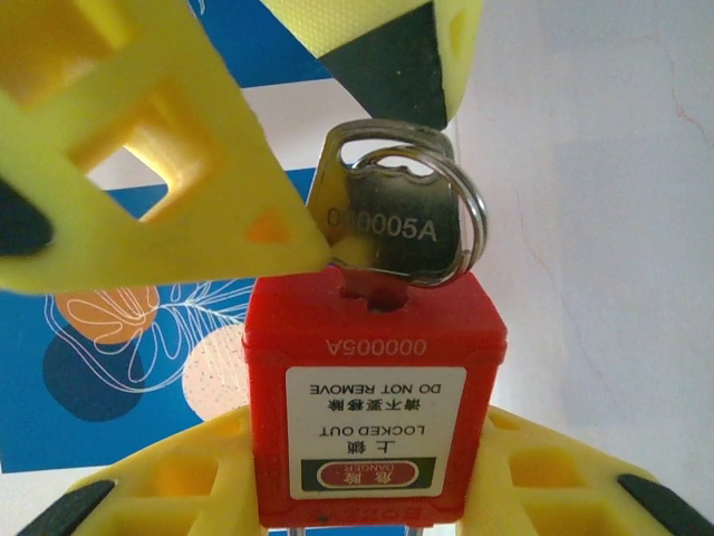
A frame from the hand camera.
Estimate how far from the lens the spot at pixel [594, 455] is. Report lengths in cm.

~6.8 cm.

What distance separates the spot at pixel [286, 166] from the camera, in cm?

~64.0 cm.

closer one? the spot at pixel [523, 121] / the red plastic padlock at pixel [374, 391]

The red plastic padlock at pixel [374, 391].

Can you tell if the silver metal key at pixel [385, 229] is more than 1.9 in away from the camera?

Yes.

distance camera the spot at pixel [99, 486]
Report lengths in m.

~0.061 m.

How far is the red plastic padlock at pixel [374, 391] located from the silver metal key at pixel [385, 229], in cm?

~2.4 cm.

